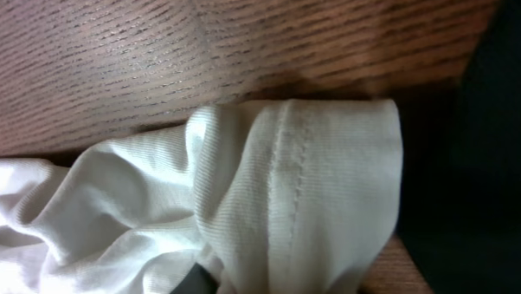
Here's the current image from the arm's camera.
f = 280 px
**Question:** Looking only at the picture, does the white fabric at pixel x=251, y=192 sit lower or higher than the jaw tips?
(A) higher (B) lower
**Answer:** (A)

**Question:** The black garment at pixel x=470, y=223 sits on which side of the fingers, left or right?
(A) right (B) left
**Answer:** (A)

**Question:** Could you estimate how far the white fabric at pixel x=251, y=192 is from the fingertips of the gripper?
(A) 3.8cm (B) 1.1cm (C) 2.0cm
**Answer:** (A)

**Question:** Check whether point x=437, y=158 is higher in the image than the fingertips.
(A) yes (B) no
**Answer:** (A)

